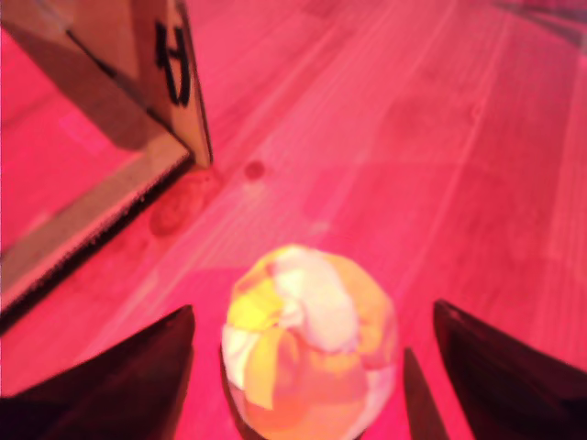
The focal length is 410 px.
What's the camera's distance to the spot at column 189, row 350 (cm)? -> 12.4
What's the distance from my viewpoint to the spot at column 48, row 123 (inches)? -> 6.5
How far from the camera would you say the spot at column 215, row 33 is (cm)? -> 27.4
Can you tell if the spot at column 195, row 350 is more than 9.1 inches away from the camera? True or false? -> false
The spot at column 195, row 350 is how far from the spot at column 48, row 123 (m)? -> 0.108
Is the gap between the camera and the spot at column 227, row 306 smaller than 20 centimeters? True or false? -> true
